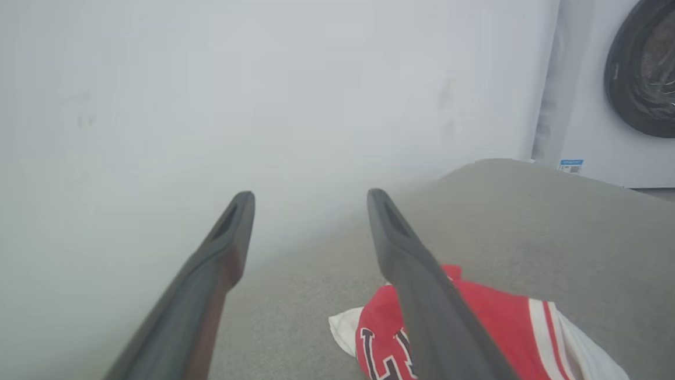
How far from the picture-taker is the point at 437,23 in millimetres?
582

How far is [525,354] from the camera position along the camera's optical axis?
0.240 m

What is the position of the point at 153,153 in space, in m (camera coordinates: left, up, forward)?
(0.282, 0.056, 0.416)

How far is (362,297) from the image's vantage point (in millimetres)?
349

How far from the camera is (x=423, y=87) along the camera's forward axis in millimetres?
623

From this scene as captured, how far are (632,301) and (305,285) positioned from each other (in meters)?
0.372

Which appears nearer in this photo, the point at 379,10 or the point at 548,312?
the point at 548,312

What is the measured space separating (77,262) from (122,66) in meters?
0.311

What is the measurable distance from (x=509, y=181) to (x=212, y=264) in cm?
61.3

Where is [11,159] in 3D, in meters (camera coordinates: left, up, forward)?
(0.432, 0.040, 0.333)

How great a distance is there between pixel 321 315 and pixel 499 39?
2.458 feet

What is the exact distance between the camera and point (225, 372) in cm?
28.4

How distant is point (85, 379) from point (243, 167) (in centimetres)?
34.0

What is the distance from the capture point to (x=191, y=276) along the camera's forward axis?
6.9cm

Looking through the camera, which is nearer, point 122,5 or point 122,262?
point 122,5

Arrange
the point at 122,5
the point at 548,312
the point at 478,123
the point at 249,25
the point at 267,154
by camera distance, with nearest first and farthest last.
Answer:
the point at 548,312 → the point at 122,5 → the point at 249,25 → the point at 267,154 → the point at 478,123

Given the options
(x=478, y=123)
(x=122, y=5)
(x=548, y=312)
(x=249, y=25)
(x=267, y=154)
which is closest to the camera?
(x=548, y=312)

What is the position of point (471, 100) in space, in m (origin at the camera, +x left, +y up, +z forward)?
(-0.332, 0.224, 0.710)

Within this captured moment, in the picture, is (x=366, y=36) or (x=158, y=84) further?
(x=366, y=36)

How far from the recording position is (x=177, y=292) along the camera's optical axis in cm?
6.5

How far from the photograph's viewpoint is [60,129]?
35.0cm

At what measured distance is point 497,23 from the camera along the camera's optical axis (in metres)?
0.662

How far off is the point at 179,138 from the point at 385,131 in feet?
1.316
